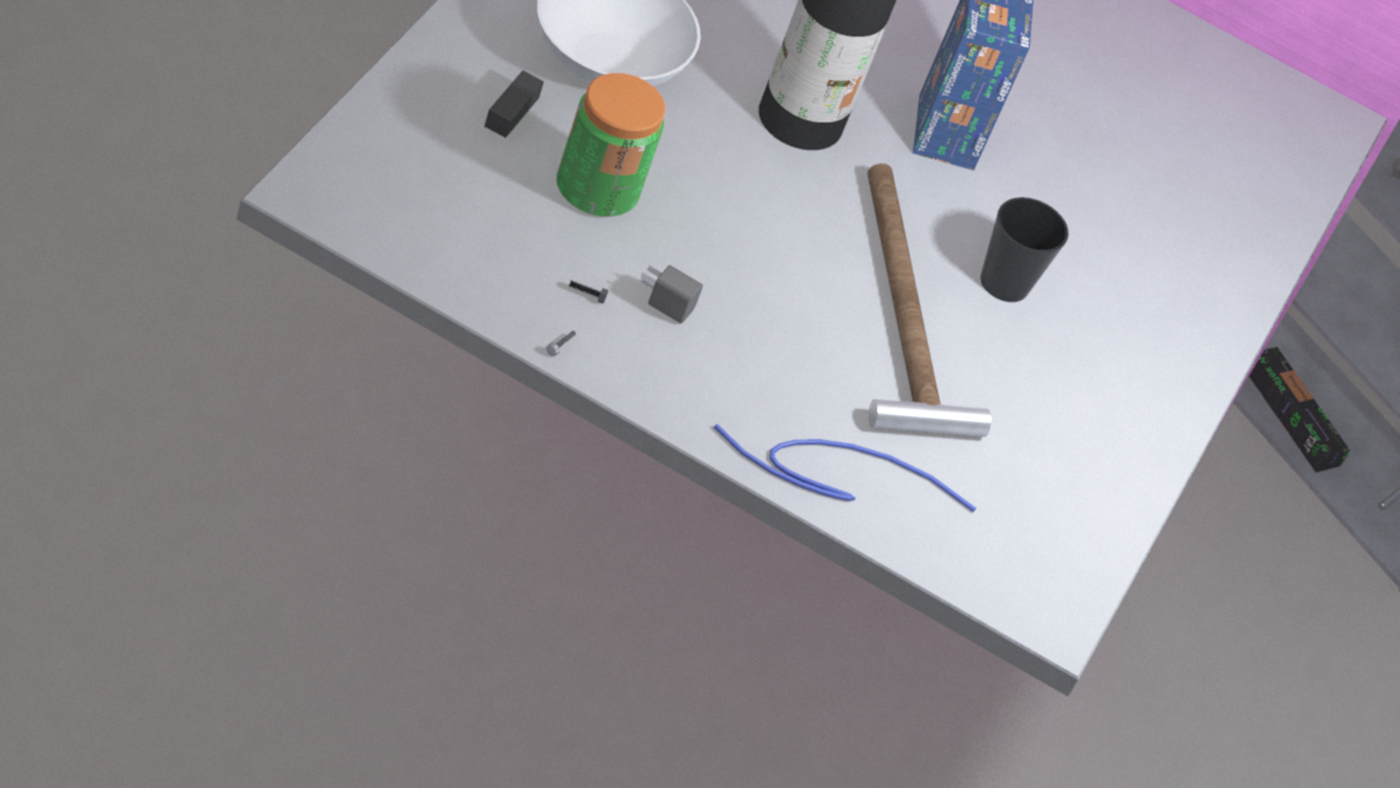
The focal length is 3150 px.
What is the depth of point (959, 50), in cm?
303.9
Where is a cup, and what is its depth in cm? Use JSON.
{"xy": [1021, 247], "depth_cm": 297.2}
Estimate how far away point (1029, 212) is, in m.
3.03
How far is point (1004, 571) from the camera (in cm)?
281.5
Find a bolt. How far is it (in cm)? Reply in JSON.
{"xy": [590, 291], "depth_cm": 289.8}
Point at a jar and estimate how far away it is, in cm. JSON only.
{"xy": [611, 145], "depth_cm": 289.8}
